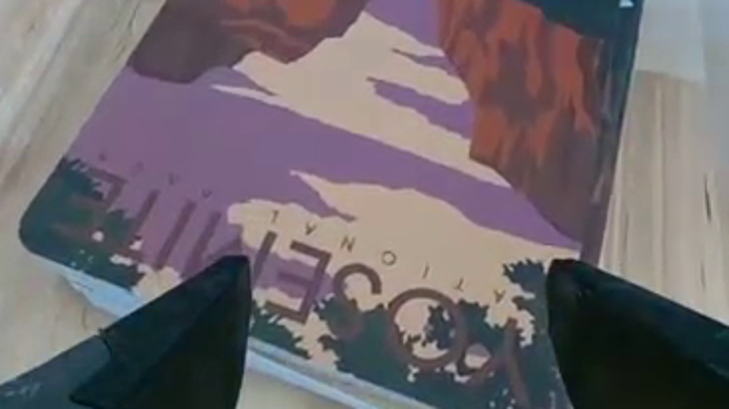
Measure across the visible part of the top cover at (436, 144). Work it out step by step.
Actual size ≈ 15.6 cm
Opposite edges: (148, 28), (602, 211)
Size in pixels = √((602 - 148)² + (211 - 28)²) = 489 px
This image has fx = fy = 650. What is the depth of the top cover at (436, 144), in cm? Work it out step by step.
Depth = focal length × actual size / size in pixels = 650 × 15.6 / 489 = 20.7 cm
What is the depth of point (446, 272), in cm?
18.1
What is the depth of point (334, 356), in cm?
16.7
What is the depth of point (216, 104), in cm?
20.0
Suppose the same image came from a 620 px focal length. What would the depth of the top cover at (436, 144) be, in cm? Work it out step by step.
Depth = focal length × actual size / size in pixels = 620 × 15.6 / 489 = 19.8 cm
